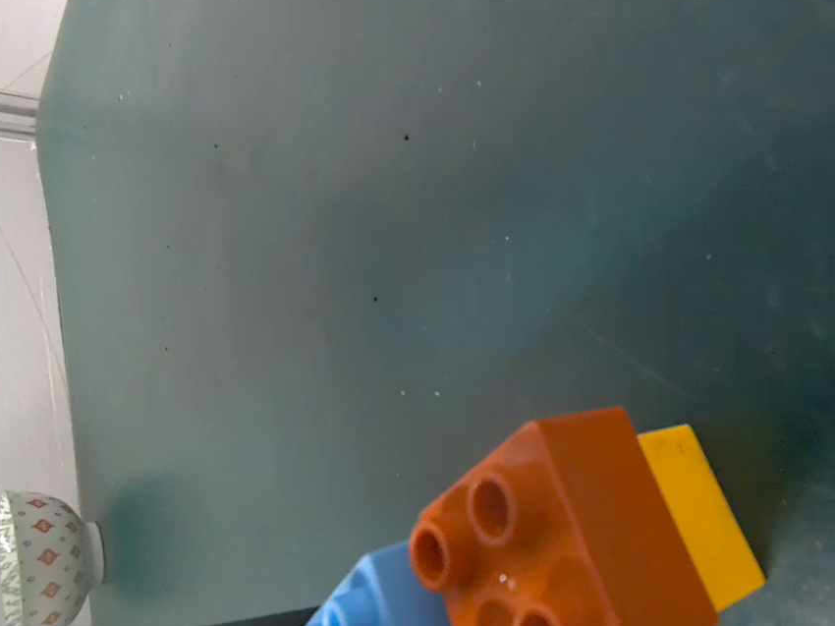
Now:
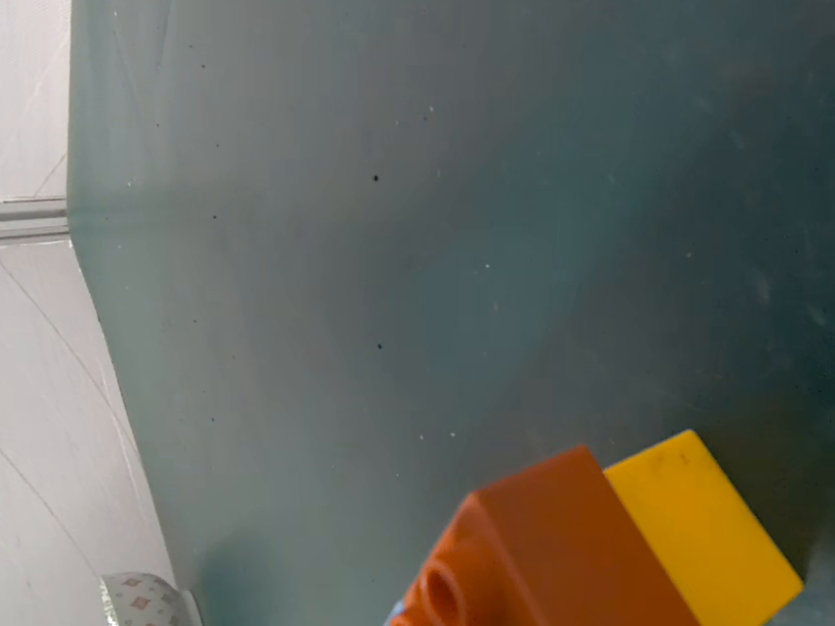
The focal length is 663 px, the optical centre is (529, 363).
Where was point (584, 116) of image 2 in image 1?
[632, 117]
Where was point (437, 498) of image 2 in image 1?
[405, 463]
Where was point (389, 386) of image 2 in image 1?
[380, 339]
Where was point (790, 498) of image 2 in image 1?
[762, 487]
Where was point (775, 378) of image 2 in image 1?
[768, 378]
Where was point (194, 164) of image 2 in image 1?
[207, 91]
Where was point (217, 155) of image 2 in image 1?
[236, 87]
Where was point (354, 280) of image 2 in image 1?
[363, 231]
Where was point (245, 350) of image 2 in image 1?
[225, 283]
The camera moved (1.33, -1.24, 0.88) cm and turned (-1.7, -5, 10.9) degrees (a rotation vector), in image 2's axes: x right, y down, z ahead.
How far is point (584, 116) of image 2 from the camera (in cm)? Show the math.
Match in image 1: (632, 117)
Lens distortion: small, but non-square pixels can throw off triangulation
Estimated depth ≈ 12.7 cm
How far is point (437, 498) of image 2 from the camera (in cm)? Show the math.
Match in image 1: (405, 463)
Lens distortion: small, but non-square pixels can throw off triangulation
Estimated depth ≈ 19.2 cm
